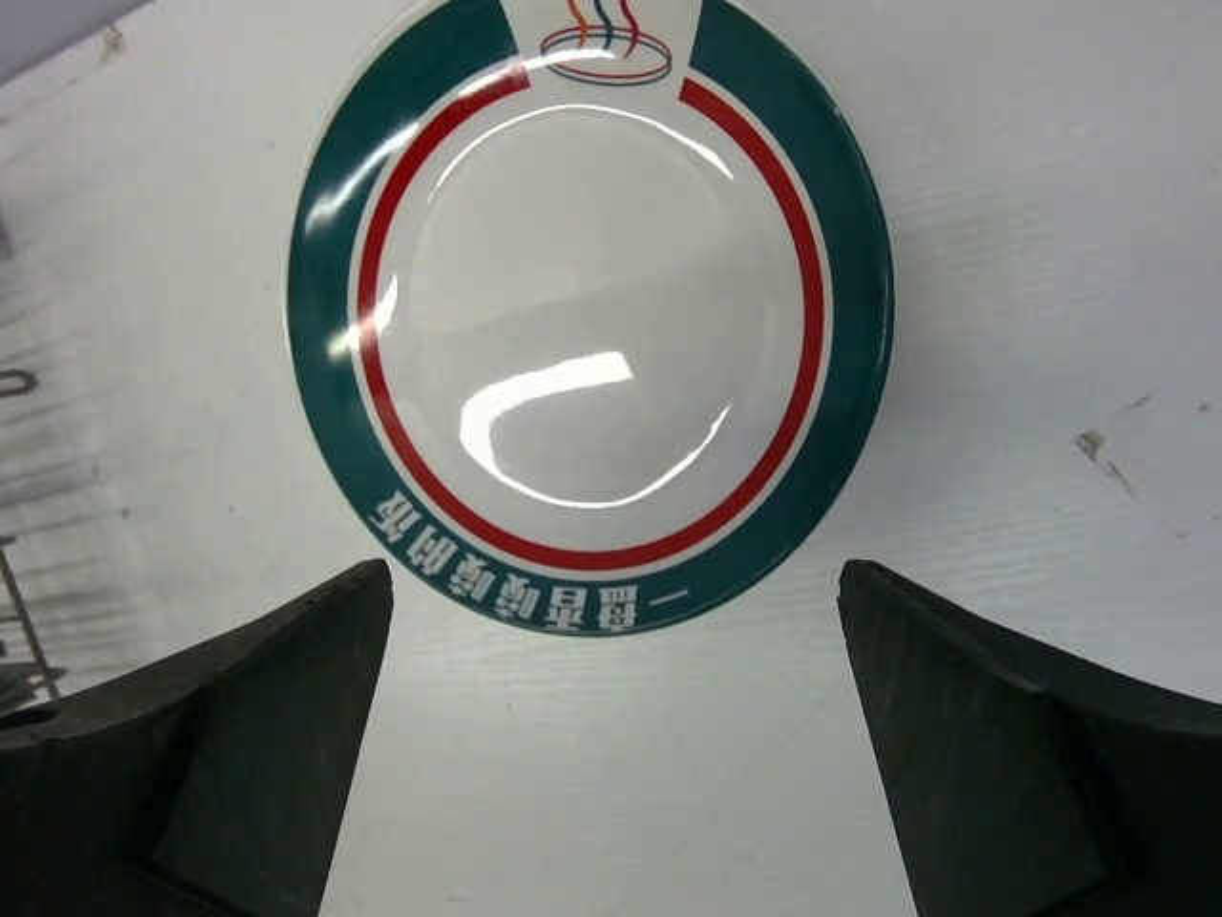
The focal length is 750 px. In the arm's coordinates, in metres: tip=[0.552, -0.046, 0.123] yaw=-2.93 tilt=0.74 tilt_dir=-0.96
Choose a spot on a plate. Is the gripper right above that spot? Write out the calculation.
Plate: pixel (592, 256)
Going straight down, the gripper lands at: (718, 484)
Error right in the picture ≈ -0.049 m
Error up in the picture ≈ 0.075 m
Picture right, in the arm's axes = (cos(yaw), sin(yaw)) = (cos(-2.93), sin(-2.93)) = (-0.978, -0.210)
Picture up, in the arm's axes = (-sin(yaw), cos(yaw)) = (0.210, -0.978)
Move = error right * picture right + error up * picture up = -0.049 * (-0.978, -0.210) + 0.075 * (0.210, -0.978) = (0.064, -0.063) m
Goal = tip + move = (0.552, -0.046) + (0.064, -0.063) = (0.616, -0.109) m
Length of the move = sqrt(0.064^2 + (-0.063)^2) = 0.090 m
Lined up (within 0.02 m)? 0.090 >= 0.02, so no
